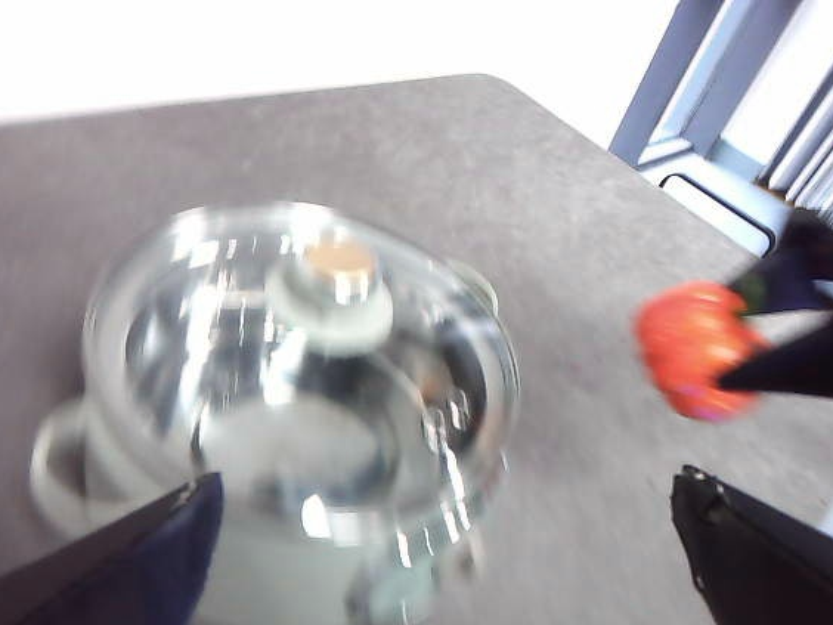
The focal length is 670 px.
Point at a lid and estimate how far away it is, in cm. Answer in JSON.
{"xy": [313, 405], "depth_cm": 51.5}
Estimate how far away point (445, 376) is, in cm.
46.3
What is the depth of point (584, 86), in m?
1.434
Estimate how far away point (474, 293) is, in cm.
47.5
